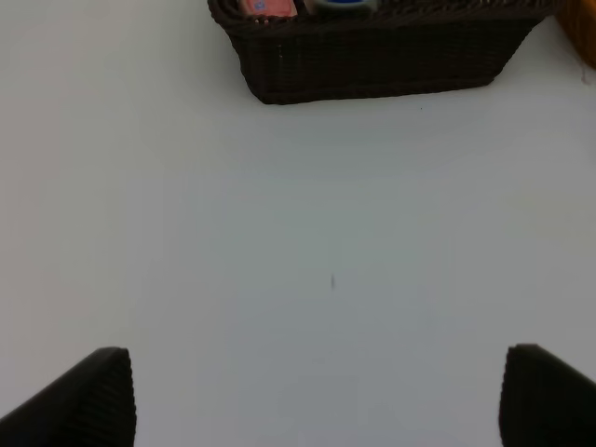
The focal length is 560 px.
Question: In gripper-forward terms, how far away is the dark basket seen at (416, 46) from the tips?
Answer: approximately 391 mm

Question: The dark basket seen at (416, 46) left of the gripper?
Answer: no

